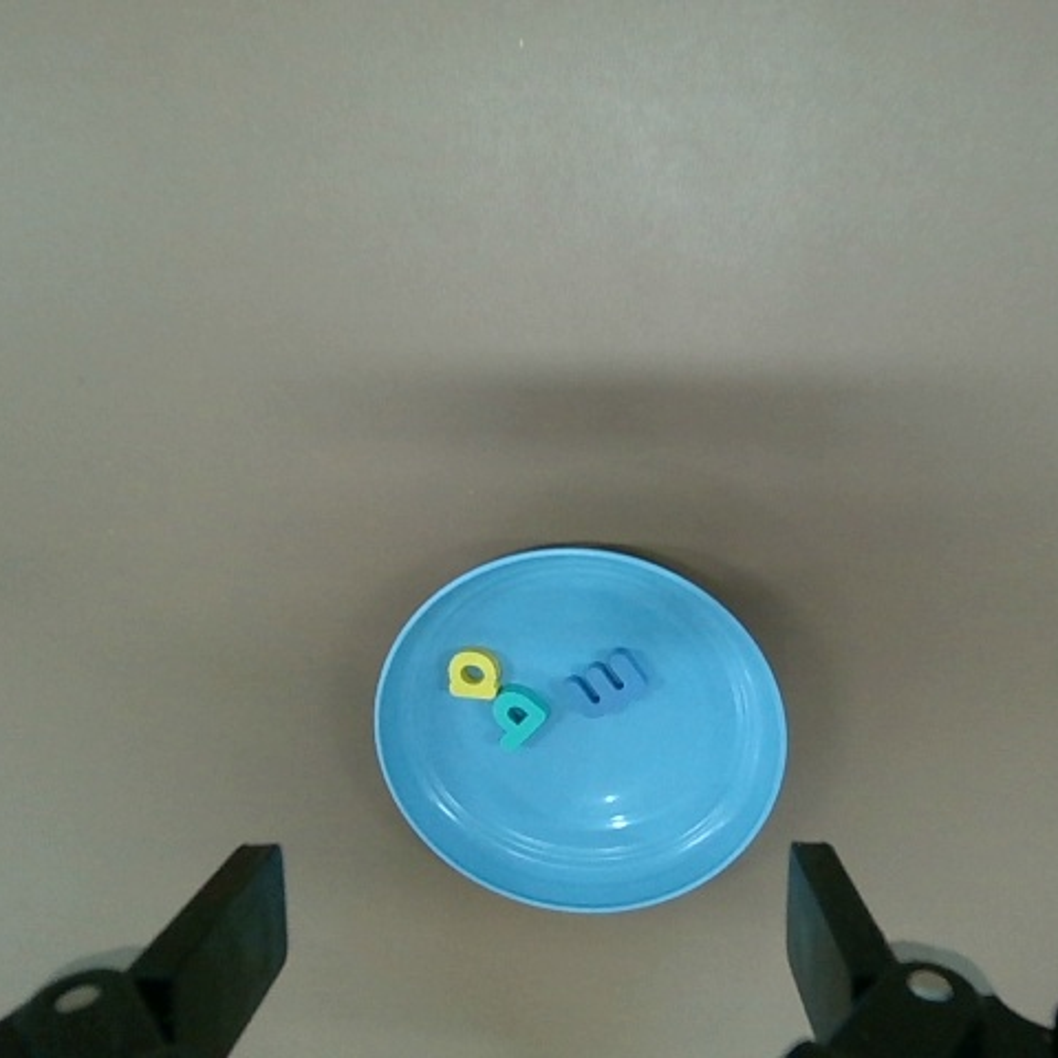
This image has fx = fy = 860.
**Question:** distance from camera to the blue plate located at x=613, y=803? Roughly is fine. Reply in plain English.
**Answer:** It's roughly 44 cm from the lens.

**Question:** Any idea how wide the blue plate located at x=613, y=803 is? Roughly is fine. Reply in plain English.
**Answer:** 19 cm, roughly.

